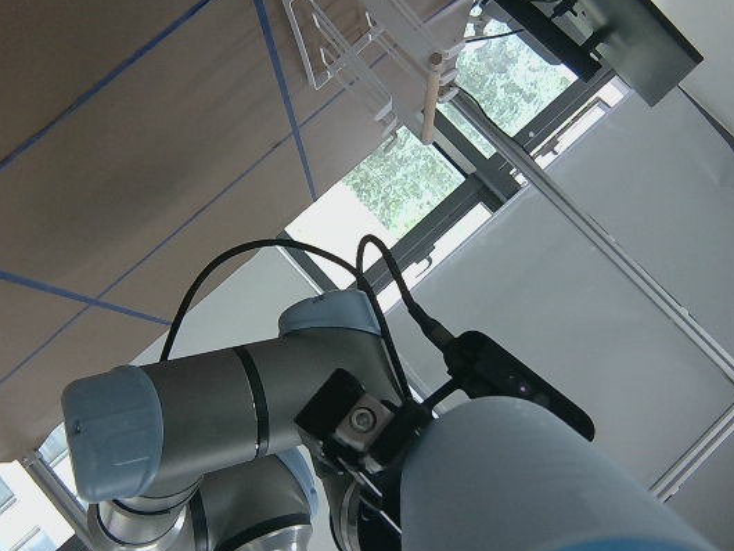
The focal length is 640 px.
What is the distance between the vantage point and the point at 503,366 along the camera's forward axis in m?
0.358

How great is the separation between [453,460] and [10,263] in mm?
676

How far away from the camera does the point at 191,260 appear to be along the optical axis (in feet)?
3.656

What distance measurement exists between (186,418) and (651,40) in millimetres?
903

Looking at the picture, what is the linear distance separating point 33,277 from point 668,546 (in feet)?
2.579

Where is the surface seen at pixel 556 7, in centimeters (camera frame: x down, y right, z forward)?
(-49.6, 34.9, 118.9)

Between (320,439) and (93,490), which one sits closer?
(320,439)

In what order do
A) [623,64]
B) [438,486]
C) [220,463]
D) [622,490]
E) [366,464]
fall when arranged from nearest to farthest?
[622,490] < [438,486] < [366,464] < [220,463] < [623,64]

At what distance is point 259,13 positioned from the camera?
67.1 centimetres

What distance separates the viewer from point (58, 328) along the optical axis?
930 millimetres

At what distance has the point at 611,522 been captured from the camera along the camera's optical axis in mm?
124

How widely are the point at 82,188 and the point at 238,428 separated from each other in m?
0.381

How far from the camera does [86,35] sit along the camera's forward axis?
0.518m

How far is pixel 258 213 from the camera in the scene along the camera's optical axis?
1.181 m

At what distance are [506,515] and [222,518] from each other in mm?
578

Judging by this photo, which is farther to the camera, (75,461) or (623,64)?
(623,64)

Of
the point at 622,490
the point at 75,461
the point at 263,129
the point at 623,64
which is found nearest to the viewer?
the point at 622,490

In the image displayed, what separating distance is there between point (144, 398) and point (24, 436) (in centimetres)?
95.2

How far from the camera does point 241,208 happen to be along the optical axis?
1.089 metres

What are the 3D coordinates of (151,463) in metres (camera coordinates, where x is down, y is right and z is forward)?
(0.121, -0.139, 0.416)

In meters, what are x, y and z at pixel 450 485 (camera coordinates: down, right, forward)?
(0.051, 0.020, 0.156)

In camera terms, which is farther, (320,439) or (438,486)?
(320,439)

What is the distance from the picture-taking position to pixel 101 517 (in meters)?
0.537
